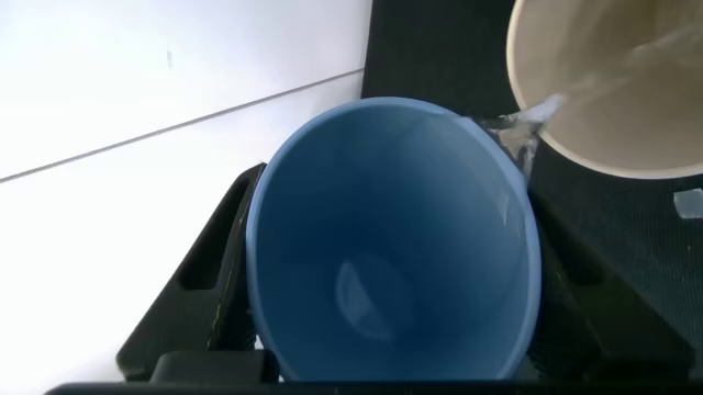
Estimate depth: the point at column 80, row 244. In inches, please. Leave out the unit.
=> 15.1
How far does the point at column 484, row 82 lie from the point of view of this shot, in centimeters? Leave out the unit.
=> 25.4
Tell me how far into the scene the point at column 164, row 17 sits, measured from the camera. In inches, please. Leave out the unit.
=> 11.7
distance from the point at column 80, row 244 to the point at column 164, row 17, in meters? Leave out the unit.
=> 0.260
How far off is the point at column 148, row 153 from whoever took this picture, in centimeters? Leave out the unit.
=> 36.0
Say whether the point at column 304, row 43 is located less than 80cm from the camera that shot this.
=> yep
